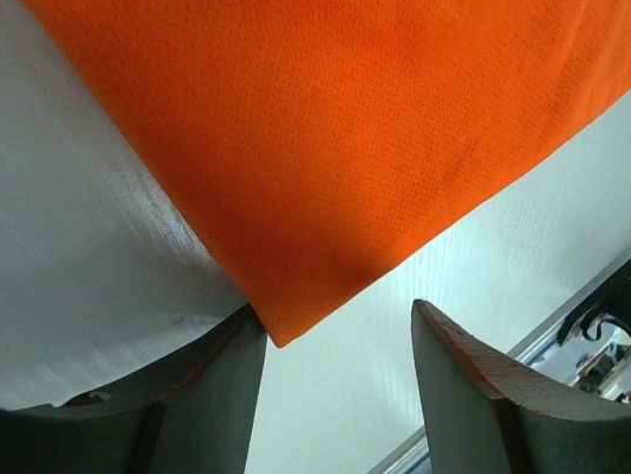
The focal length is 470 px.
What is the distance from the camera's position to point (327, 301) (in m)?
0.140

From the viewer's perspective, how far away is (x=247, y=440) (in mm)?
124

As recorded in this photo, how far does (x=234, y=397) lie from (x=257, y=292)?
0.028m

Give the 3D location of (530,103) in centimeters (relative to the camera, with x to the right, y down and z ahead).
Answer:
(6.5, -4.0, 13.8)

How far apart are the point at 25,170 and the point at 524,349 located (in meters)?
0.476

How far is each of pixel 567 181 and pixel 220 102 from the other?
0.719 ft

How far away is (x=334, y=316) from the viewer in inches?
7.14

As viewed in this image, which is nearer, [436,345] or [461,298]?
[436,345]

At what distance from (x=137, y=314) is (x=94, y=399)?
4.6cm

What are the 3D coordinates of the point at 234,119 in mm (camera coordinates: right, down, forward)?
(-17, -23, 94)

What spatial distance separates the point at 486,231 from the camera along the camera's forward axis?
0.221 meters

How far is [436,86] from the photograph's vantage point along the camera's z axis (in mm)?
117

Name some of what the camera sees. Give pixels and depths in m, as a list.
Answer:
- orange cloth (351, 119): 0.109 m

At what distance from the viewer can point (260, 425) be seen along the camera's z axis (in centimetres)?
20.0

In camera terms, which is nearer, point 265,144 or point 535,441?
point 535,441

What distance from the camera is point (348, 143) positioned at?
11.2 centimetres

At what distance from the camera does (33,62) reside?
2.86 inches

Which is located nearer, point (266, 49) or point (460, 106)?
point (266, 49)
